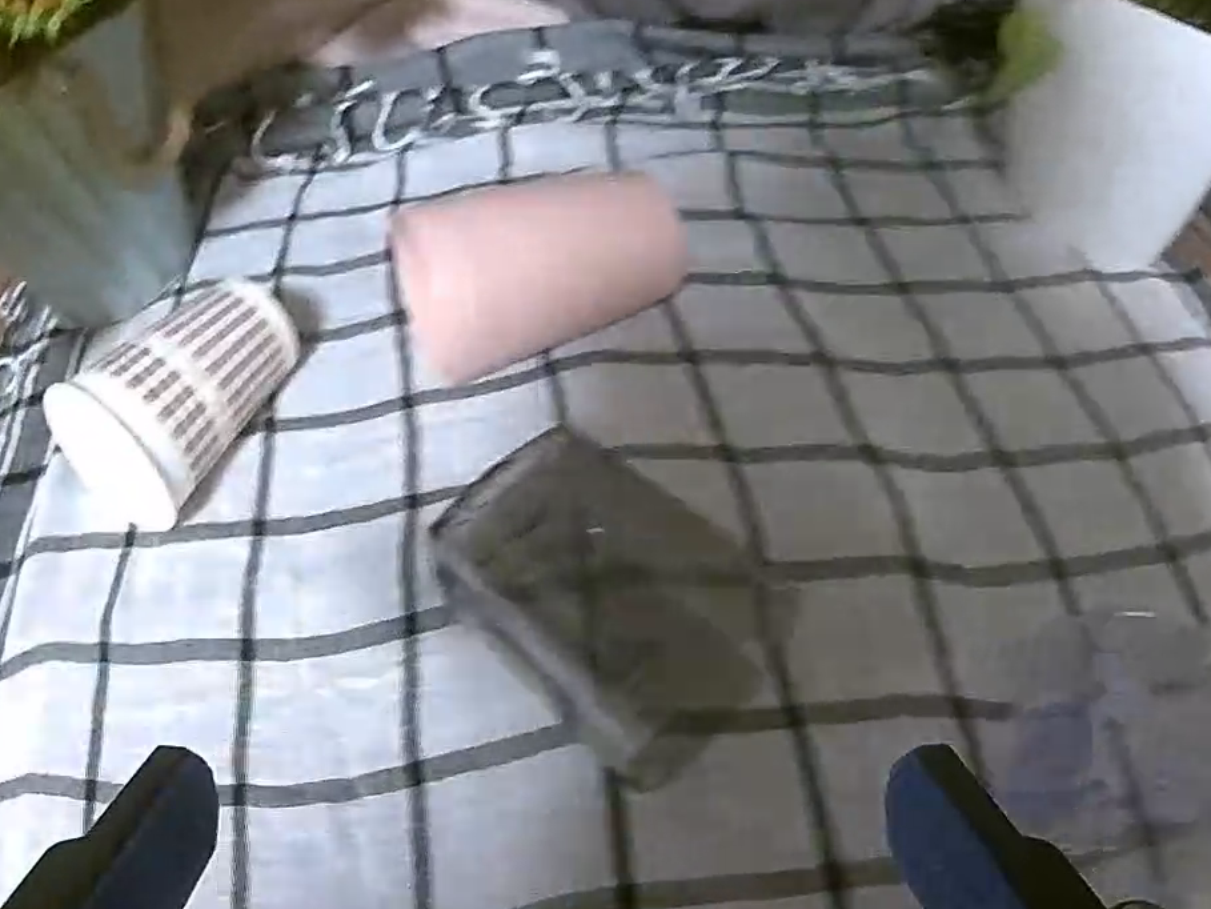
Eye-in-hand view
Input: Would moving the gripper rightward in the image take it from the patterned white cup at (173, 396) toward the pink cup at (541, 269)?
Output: yes
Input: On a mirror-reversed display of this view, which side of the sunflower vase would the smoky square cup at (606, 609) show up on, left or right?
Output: left
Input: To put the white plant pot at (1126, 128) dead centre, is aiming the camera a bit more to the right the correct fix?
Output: yes
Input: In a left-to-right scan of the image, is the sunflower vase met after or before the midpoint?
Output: before
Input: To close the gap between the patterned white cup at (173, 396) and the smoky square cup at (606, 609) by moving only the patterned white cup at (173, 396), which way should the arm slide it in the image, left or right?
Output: right
